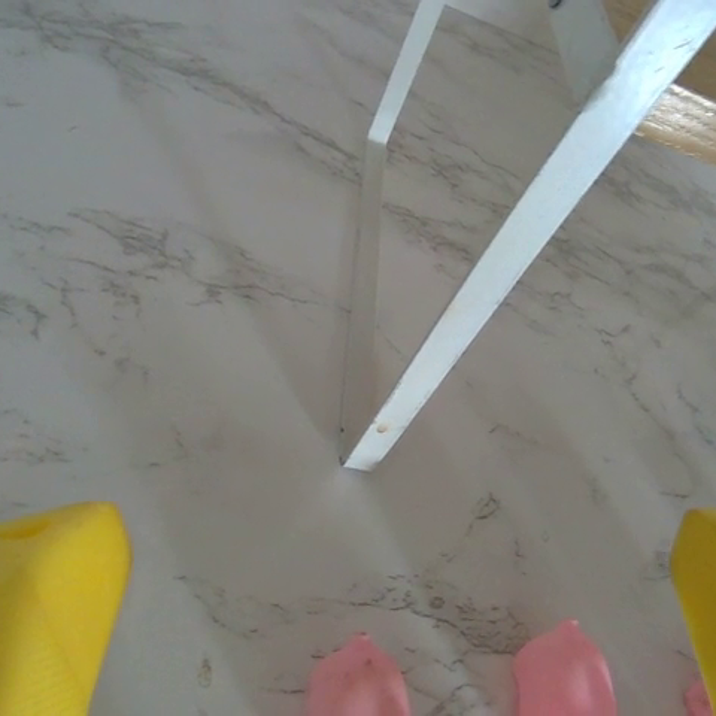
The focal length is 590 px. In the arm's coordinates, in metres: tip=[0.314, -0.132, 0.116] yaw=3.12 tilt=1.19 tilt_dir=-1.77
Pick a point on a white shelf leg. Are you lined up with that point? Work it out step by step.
White shelf leg: pixel (673, 30)
Going straight down, the gripper lands at: (262, 648)
Gap right in the picture ≈ 0.020 m
Gap up in the picture ≈ 0.063 m
Picture right, in the arm's axes = (cos(yaw), sin(yaw)) = (cos(3.12), sin(3.12)) = (-1.000, 0.022)
Picture up, in the arm's axes = (-sin(yaw), cos(yaw)) = (-0.022, -1.000)
Move = gap right × picture right + gap up × picture up = 0.020 × (-1.000, 0.022) + 0.063 × (-0.022, -1.000) = (-0.021, -0.063) m
Goal = tip + move = (0.314, -0.132) + (-0.021, -0.063) = (0.293, -0.195) m
Distance to move = √((-0.021)² + (-0.063)²) = 0.066 m
Lined up (within 0.02 m)? 0.066 ≥ 0.02, so no
